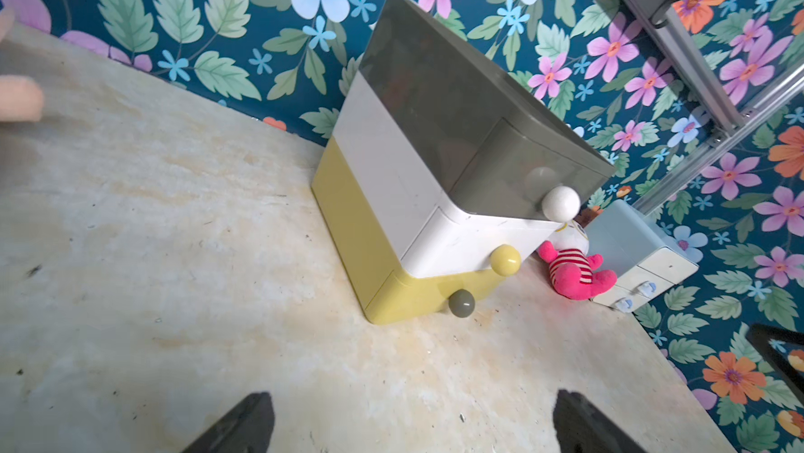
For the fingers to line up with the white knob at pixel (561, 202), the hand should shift 12.0 cm to the right.
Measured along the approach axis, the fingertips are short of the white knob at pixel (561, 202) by 17.8 cm.
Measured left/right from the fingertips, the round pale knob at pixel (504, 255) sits 8.3 cm to the right.
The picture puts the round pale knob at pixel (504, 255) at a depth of 29.5 cm.
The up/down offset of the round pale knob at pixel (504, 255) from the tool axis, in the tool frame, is 6.1 cm down.
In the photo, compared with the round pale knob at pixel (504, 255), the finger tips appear lower.
